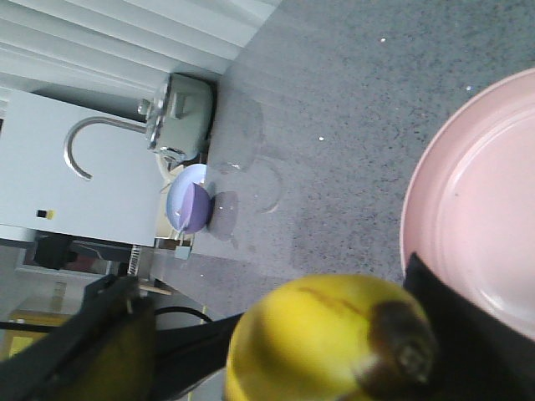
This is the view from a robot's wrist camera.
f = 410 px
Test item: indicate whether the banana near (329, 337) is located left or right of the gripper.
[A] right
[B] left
A
